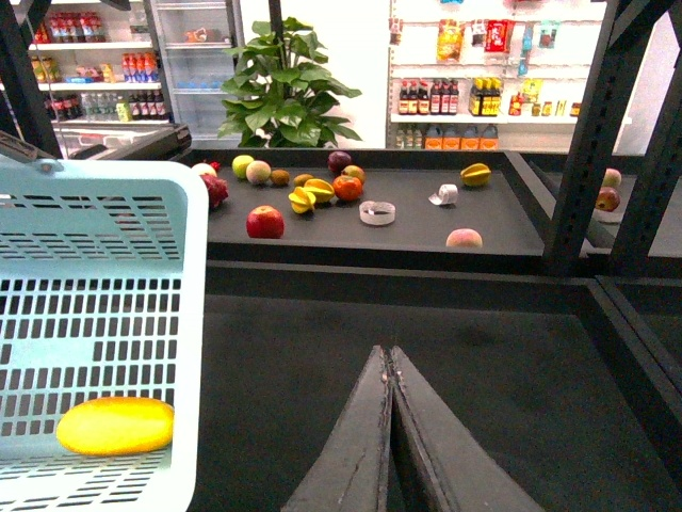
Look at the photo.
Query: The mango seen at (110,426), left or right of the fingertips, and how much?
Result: left 24 cm
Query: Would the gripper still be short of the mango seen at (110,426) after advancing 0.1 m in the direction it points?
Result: yes
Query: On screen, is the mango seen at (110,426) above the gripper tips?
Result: no
